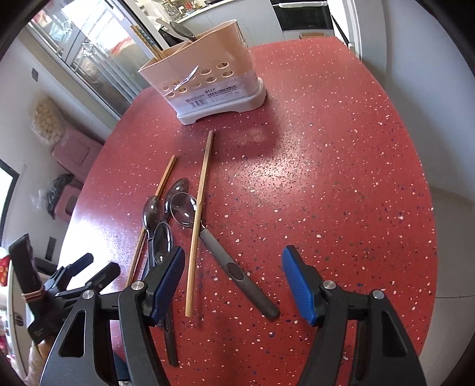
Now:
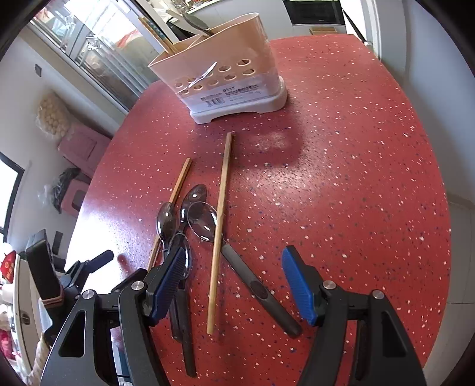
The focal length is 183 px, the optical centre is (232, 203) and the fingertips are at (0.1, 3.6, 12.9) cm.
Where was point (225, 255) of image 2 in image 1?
[203, 240]
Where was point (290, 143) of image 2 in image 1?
[265, 137]
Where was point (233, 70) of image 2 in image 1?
[213, 73]
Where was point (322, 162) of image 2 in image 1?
[296, 152]
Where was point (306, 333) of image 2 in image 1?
[285, 316]
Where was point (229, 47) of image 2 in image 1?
[209, 52]
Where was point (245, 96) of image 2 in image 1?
[225, 97]
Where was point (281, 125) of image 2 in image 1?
[259, 122]
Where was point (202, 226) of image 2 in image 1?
[182, 214]
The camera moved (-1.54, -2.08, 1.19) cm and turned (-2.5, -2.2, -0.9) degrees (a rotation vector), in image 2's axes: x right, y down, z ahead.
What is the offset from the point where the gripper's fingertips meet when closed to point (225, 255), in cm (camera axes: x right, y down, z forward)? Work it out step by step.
In image 1: (203, 240)
Lens distortion: small
Without the rotation = (203, 240) rotated by (2.5, 2.2, 0.9) degrees = (210, 231)
Disparity in y = 231 - 255 = -24 px
Pixels from centre = 231 - 203 = 28 px
Depth = (focal length * move down - pixels from centre * move ahead) / disparity = (183 * (-2.08) - 28 * 1.19) / (-24) = (-380.64 - 33.32) / (-24) = -413.96 / (-24) = 17.2 cm
Right of the camera ~ -0.7 cm
Down from the camera ~ 5.1 cm
Offset = (right, down, depth) - fingertips = (-0.7, 5.1, 17.2) - (0.1, 3.6, 12.9) = (-0.8, 1.5, 4.3) cm
Would the fingertips close on that exact spot? no
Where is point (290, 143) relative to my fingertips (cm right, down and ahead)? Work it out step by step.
In image 1: (265, 137)
Lens distortion: too large to triangulate
Depth ~ 19.1 cm
Right of the camera ~ 6.5 cm
Down from the camera ~ -6.7 cm
Offset = (right, down, depth) - fingertips = (6.5, -6.7, 19.1) - (0.1, 3.6, 12.9) = (6.4, -10.3, 6.2) cm
Would the fingertips close on that exact spot? no
